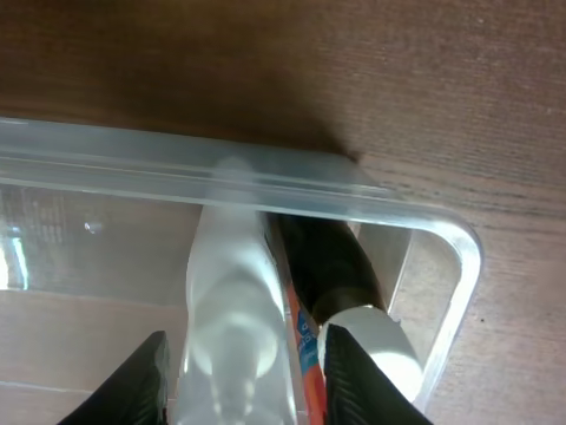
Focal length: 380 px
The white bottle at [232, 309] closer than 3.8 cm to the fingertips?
yes
